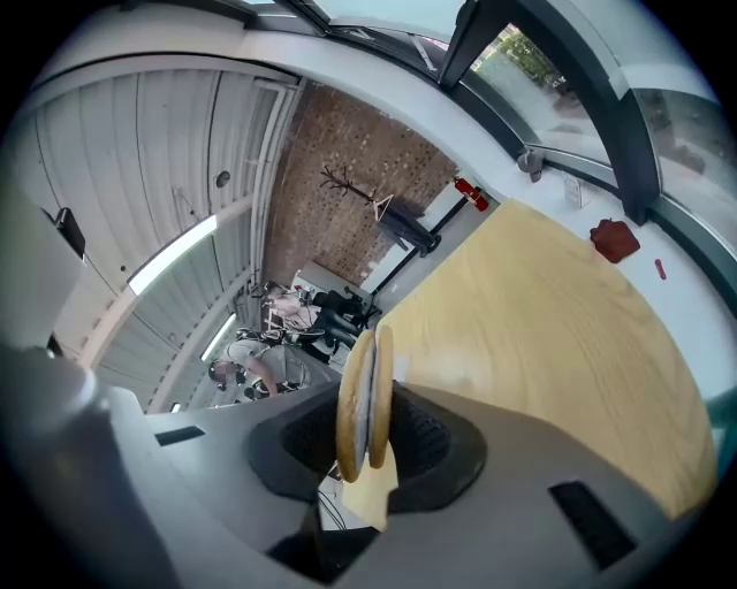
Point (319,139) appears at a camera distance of 1793 mm.
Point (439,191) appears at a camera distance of 2010 mm.
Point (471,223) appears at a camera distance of 1728 mm.
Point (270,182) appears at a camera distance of 2179 mm.
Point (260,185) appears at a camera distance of 2013 mm.
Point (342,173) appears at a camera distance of 2098 mm.
